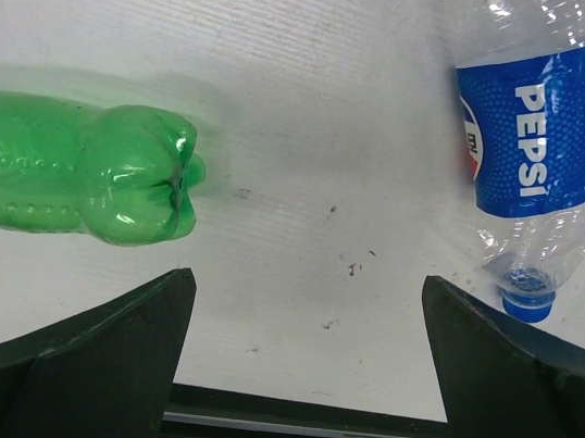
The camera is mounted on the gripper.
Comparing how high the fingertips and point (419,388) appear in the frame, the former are higher.
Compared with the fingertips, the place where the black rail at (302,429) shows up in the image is lower.
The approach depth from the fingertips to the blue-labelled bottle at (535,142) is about 77 millimetres.
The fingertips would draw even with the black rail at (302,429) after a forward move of 5 millimetres.
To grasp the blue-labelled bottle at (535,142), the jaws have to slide right.
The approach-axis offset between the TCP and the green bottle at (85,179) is 36 millimetres.
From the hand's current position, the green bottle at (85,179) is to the left.
